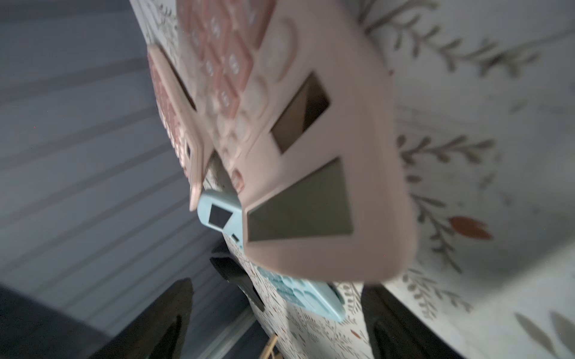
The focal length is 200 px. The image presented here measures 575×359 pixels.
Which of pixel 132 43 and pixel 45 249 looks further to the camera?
pixel 45 249

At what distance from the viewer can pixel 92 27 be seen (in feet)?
0.67

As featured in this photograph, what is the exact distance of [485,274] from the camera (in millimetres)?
71

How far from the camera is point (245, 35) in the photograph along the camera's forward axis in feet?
0.24

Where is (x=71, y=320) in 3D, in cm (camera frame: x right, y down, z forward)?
(-34.2, 22.3, 33.3)

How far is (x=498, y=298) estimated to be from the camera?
71mm

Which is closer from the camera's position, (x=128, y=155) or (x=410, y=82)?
(x=410, y=82)

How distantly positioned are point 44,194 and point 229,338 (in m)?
0.79

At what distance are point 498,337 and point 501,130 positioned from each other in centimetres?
7.9

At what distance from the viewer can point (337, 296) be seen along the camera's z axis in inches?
6.51

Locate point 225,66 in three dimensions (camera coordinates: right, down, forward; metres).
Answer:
(-0.024, -0.046, 0.090)

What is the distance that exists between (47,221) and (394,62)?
38.0cm

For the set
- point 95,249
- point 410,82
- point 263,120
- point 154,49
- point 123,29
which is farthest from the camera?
point 95,249

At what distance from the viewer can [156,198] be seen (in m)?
0.34

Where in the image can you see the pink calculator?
[311,139]

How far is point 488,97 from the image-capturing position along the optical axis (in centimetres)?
5.0

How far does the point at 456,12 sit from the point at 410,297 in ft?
0.37

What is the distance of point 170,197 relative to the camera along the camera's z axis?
35.2cm
